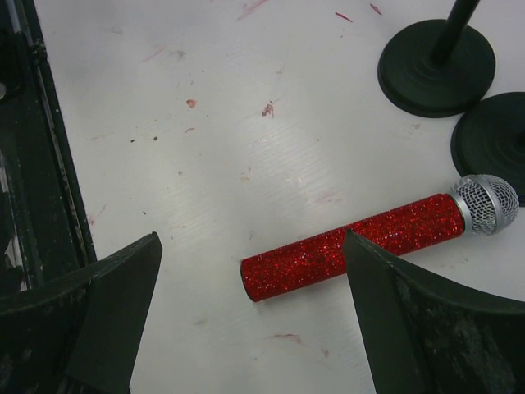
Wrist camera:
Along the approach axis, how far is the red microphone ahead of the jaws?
2.8 inches
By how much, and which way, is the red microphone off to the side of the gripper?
right: 6.8 inches
